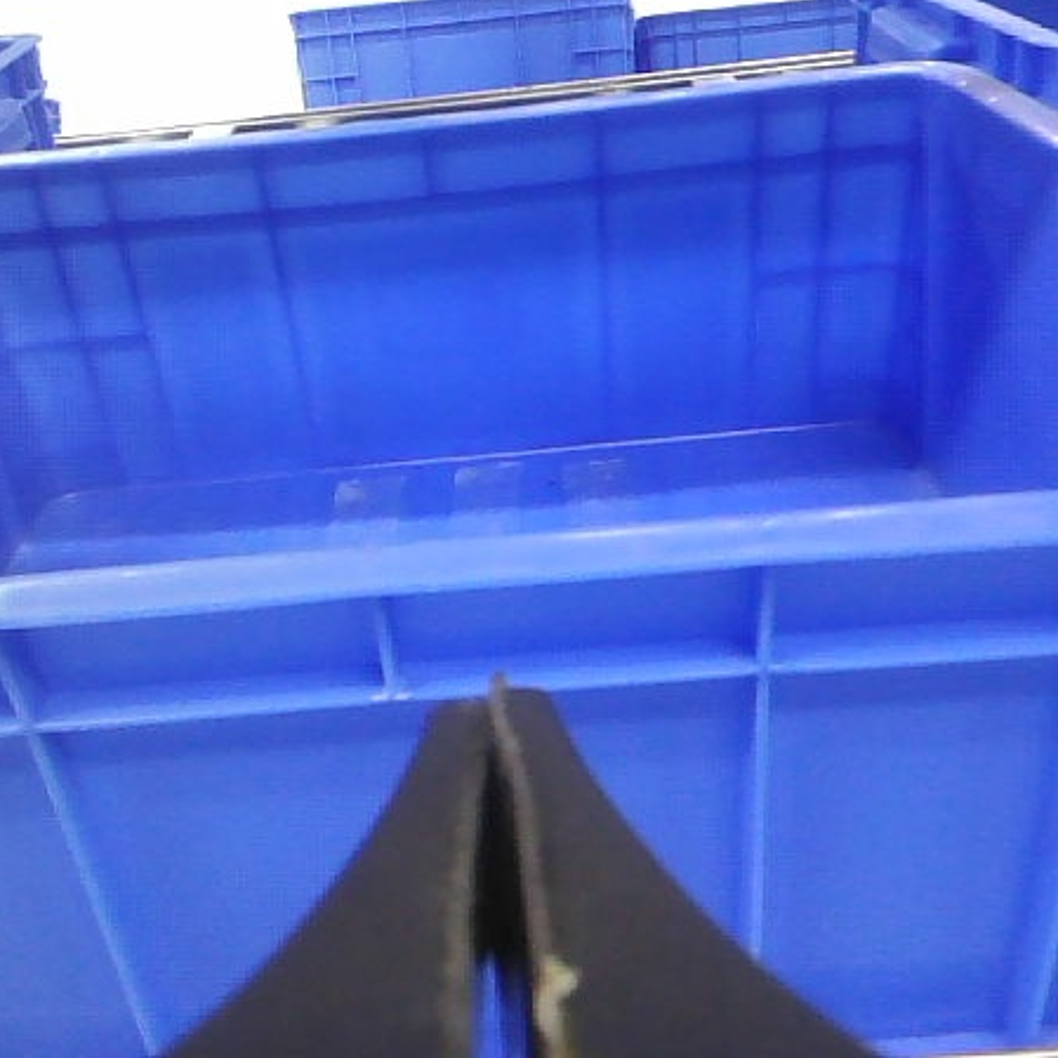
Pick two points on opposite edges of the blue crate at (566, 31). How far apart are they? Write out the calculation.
True size ≈ 39.0 cm
Opposite edges: (300, 60), (632, 25)
Apparent size = √((632 − 300)² + (60 − 25)²) = 334 px
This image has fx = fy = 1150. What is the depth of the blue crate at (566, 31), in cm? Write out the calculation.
Depth = focal length × true size ÷ apparent size = 1150 × 39.0 ÷ 334 = 134.3 cm
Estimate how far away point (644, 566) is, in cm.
19.6
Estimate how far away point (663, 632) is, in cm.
20.9
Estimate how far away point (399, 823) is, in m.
0.088
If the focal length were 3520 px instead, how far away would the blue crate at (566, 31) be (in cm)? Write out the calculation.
Depth = focal length × true size ÷ apparent size = 3520 × 39.0 ÷ 334 = 411.0 cm
